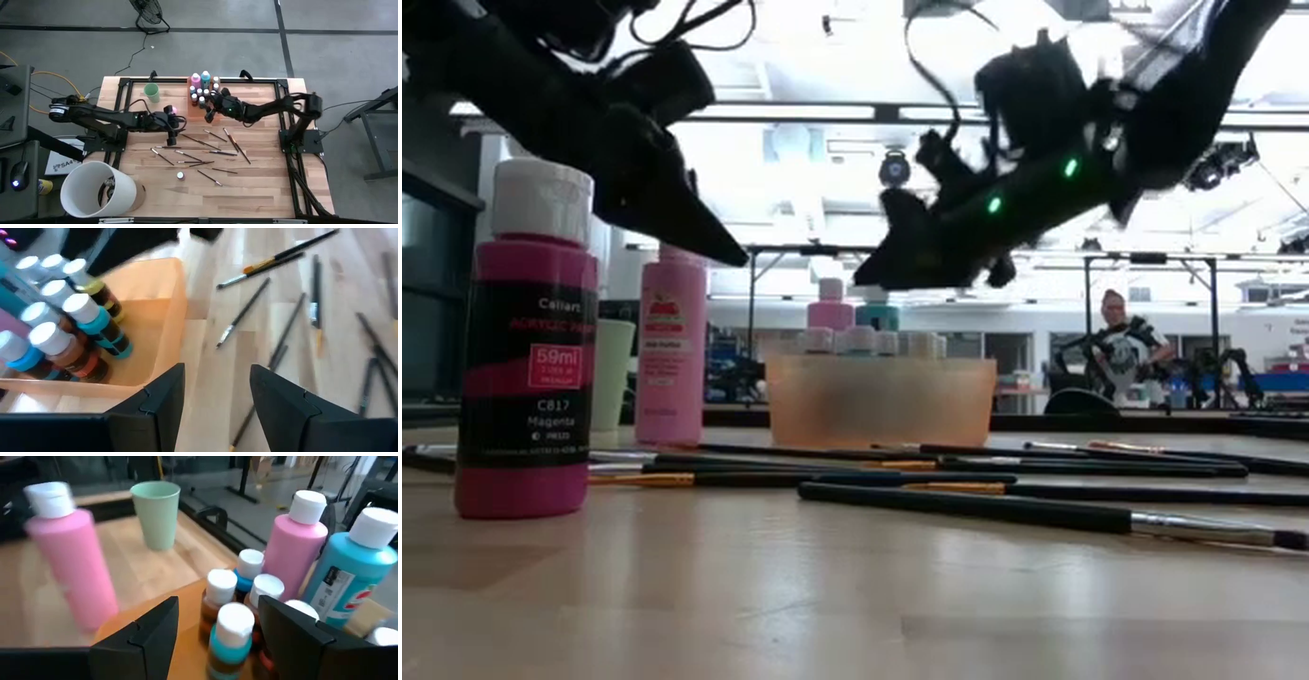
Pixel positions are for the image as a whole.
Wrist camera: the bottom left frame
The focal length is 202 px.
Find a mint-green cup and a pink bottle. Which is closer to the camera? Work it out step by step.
Mint-green cup: pixel (157, 515), depth ~ 33.1 cm
Pink bottle: pixel (74, 562), depth ~ 18.5 cm
Depths: 18.5 < 33.1
Closer to the camera: pink bottle
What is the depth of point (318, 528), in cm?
18.1
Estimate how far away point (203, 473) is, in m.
3.74
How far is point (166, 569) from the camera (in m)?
0.34
